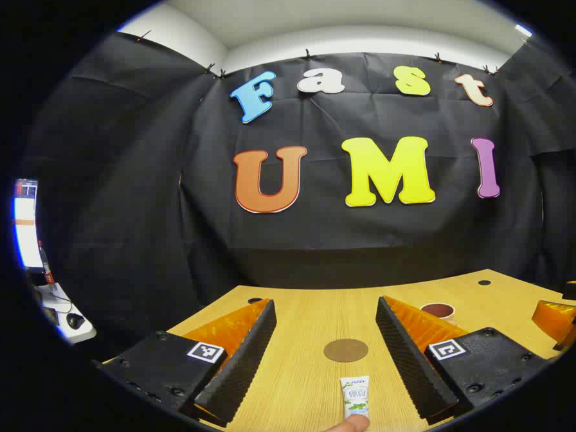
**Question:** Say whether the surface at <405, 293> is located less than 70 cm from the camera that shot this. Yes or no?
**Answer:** yes

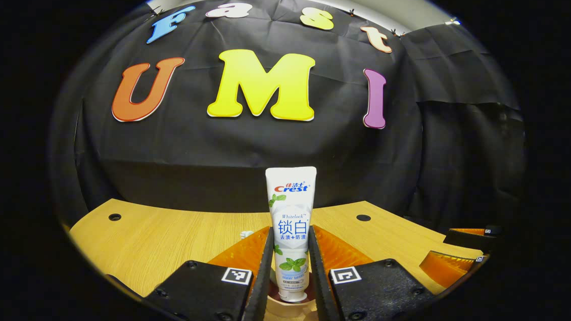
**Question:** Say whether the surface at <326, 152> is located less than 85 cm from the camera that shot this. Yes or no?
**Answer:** yes

